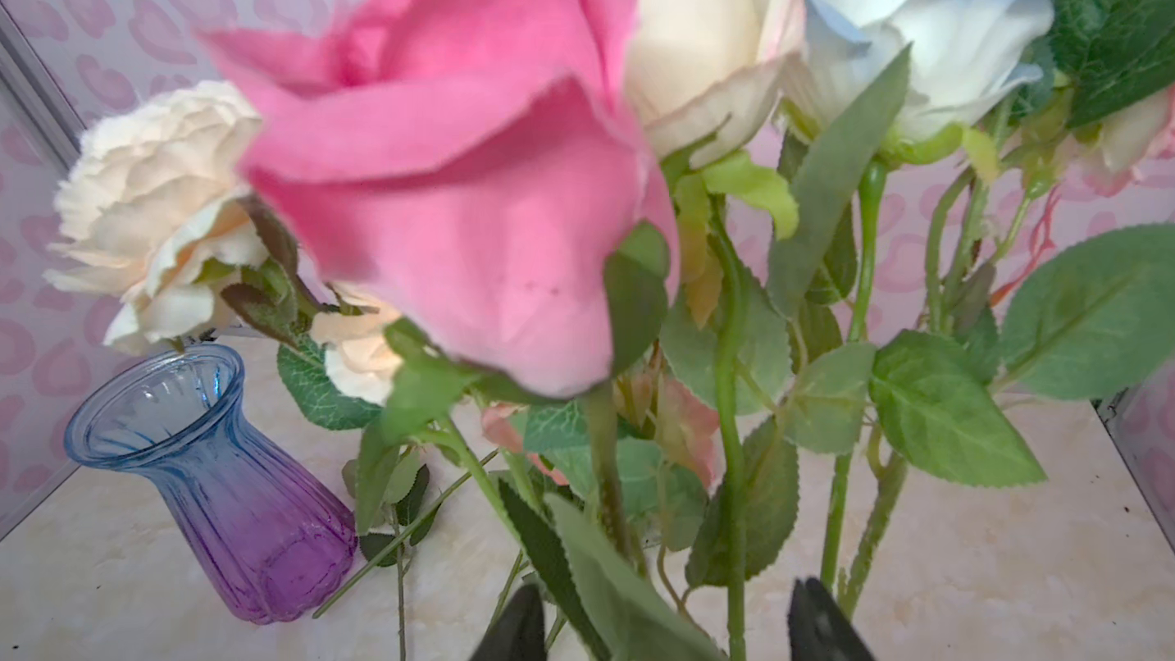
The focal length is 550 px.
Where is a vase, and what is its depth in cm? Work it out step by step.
Position in the image: (294, 522)
Endpoints: (121, 373), (339, 584)
Size in the image = sqrt((339 - 121)**2 + (584 - 373)**2) = 303 px
Real size ~ 22.7 cm
Distance = focal length * real size / size in the image = 550 * 22.7 / 303 = 41.2 cm
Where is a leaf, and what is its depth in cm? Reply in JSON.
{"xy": [1104, 310], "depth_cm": 13.9}
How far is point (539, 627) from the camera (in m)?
0.09
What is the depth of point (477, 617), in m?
0.47
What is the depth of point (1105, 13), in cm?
15.0
